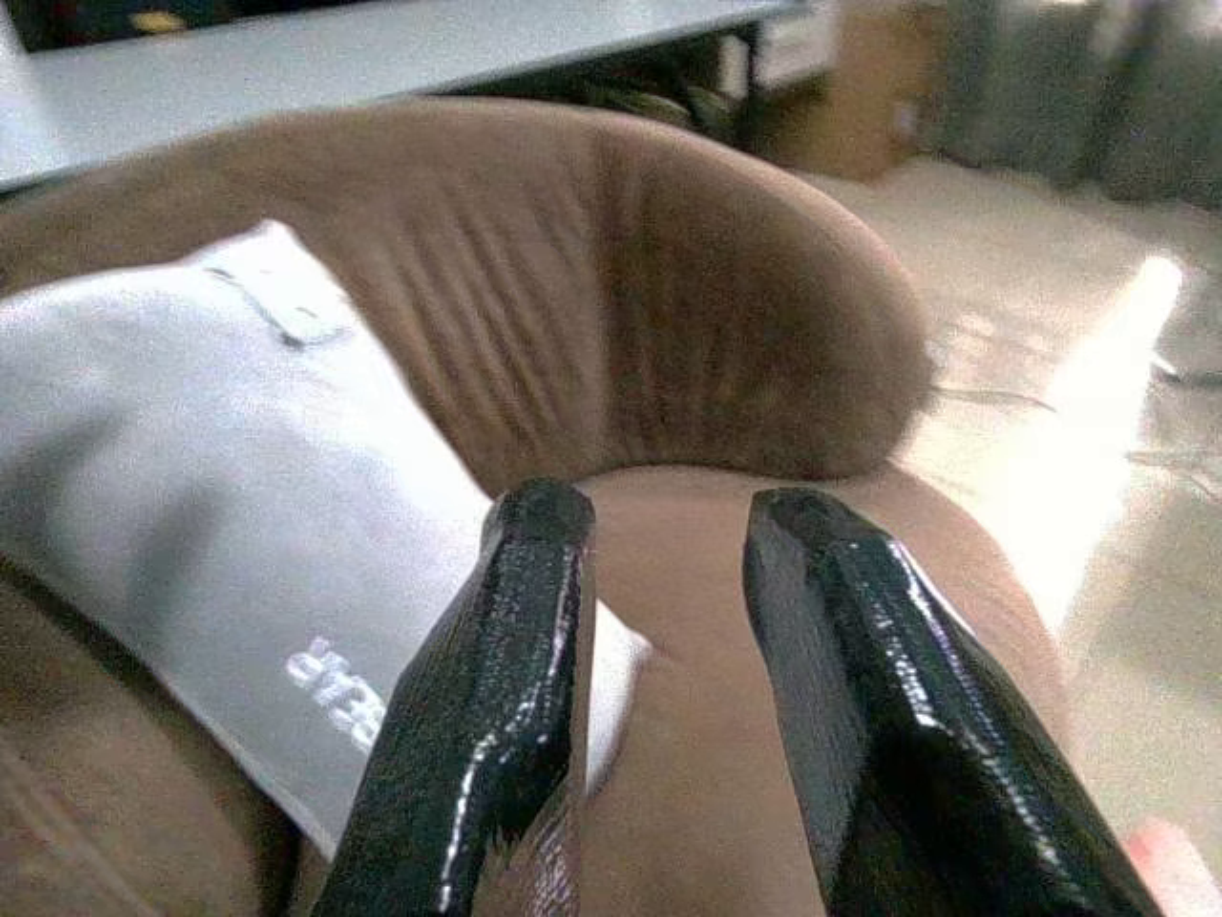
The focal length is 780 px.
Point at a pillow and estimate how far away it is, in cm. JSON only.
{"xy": [172, 480], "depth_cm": 38.4}
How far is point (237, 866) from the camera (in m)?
0.423
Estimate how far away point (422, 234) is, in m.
0.669
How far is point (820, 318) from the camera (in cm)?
71.8
